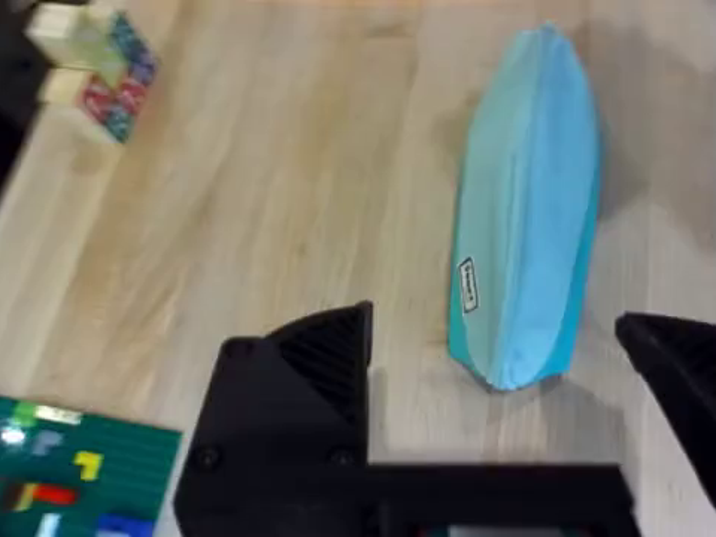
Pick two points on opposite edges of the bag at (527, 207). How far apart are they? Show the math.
True size ≈ 8.9 cm
Opposite edges: (457, 199), (596, 215)
Size in pixels = sqrt((596 - 457)^2 + (215 - 199)^2) = 140 px
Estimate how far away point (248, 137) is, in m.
0.446
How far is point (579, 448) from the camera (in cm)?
33.6
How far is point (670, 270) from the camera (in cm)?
36.1
